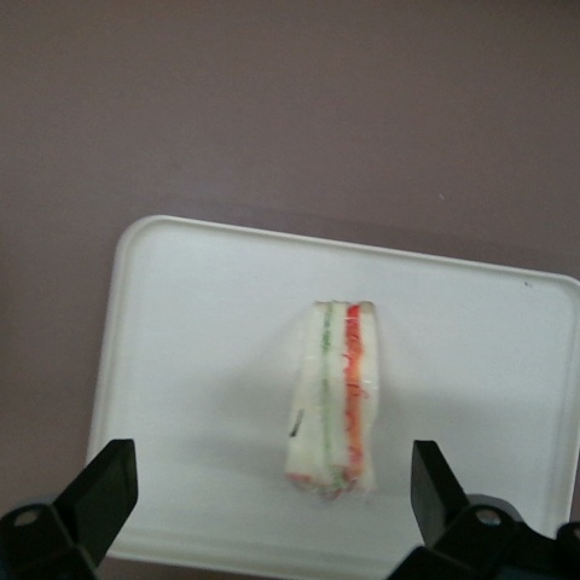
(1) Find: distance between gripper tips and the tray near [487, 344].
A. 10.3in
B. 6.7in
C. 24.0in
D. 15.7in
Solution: A. 10.3in
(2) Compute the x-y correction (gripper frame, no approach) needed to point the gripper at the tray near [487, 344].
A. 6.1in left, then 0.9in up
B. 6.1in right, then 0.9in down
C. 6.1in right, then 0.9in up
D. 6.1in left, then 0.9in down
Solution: B. 6.1in right, then 0.9in down
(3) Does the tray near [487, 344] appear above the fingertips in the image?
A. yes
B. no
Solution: A. yes
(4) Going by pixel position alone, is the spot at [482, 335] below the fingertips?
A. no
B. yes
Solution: A. no
